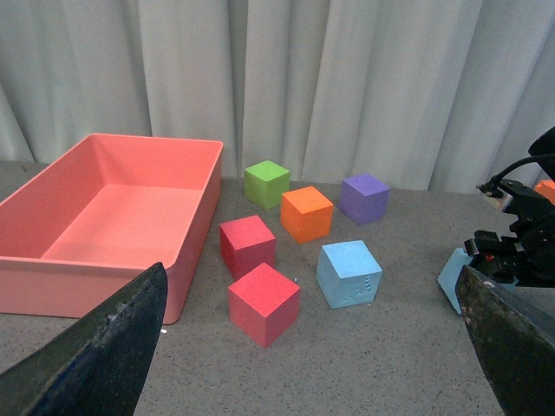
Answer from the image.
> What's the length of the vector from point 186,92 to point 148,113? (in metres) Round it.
0.11
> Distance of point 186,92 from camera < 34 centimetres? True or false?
False
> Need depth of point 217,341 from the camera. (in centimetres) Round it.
40
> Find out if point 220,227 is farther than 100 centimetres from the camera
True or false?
False
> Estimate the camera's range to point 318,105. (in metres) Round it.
0.62
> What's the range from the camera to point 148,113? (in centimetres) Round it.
70
